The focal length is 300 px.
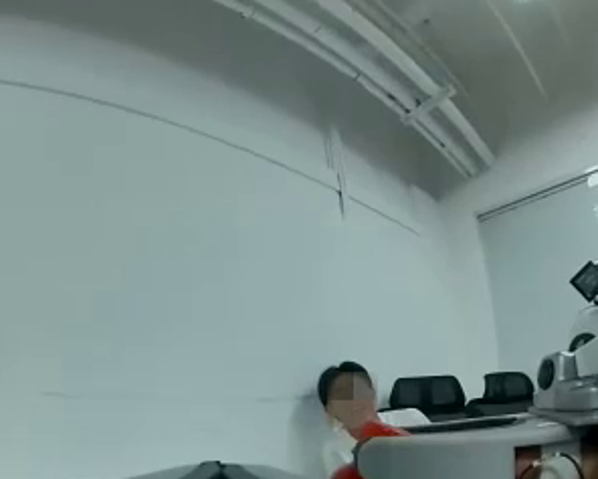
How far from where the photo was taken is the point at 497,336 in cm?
217.1

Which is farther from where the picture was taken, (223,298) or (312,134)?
(312,134)

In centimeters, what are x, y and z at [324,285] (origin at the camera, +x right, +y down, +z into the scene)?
(12.2, 21.4, 144.6)

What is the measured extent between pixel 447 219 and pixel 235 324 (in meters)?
2.378

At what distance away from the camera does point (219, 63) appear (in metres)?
1.648

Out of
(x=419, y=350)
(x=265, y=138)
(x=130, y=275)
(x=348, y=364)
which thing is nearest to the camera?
(x=130, y=275)

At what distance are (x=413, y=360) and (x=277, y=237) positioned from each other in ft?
3.752

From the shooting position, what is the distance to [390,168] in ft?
8.170

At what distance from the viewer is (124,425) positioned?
26.16 inches

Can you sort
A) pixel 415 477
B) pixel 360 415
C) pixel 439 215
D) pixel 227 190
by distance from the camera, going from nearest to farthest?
pixel 415 477, pixel 360 415, pixel 227 190, pixel 439 215

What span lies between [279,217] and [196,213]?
0.414 m

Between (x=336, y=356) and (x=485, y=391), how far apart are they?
104.9 cm

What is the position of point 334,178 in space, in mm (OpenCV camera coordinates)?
(207, -353, 1850)

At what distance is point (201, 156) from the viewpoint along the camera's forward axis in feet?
4.158

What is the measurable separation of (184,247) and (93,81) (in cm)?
83.1

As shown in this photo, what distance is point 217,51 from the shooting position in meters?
1.689

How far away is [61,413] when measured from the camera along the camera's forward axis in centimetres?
56.7

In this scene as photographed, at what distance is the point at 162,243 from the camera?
992 millimetres

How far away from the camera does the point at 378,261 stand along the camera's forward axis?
1.848 metres

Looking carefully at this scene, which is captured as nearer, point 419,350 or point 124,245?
point 124,245

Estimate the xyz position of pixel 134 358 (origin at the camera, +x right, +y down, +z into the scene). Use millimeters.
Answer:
(-489, 347, 771)

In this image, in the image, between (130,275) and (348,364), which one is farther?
(348,364)

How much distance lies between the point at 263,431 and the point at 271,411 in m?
0.083
